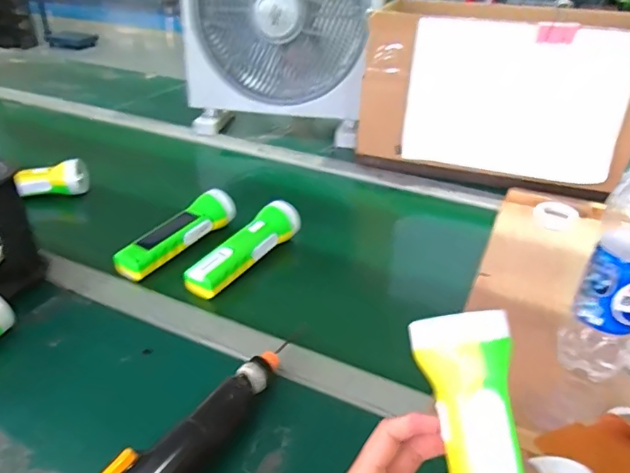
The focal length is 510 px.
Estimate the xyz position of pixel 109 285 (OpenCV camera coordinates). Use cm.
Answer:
(-25.3, 6.1, 62.9)

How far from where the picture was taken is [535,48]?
72.6cm

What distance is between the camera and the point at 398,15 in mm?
782

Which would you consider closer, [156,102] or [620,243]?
[620,243]

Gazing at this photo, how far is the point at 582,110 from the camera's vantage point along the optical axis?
29.12 inches

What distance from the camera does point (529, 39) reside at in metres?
0.72

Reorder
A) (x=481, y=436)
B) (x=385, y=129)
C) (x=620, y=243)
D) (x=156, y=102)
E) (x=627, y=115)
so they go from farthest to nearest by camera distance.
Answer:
(x=156, y=102), (x=385, y=129), (x=627, y=115), (x=620, y=243), (x=481, y=436)

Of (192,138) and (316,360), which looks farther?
(192,138)

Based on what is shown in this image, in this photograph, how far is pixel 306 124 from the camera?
1466mm

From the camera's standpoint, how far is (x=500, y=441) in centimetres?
25.9

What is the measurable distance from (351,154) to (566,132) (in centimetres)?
37.1

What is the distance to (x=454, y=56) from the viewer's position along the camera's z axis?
75.7cm

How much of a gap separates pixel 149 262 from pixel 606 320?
1.615ft

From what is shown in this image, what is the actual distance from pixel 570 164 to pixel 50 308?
2.418ft

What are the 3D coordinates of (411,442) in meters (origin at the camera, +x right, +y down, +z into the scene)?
(0.060, 0.128, 0.317)

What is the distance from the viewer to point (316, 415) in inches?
17.76

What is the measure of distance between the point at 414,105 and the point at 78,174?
0.54 m

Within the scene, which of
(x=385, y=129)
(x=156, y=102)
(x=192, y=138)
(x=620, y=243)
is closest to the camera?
(x=620, y=243)

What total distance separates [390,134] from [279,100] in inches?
13.39

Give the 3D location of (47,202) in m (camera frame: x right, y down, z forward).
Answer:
(-0.424, -0.055, 0.810)

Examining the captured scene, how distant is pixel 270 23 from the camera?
0.90 meters

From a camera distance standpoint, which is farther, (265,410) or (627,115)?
(627,115)

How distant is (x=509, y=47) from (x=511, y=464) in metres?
0.64
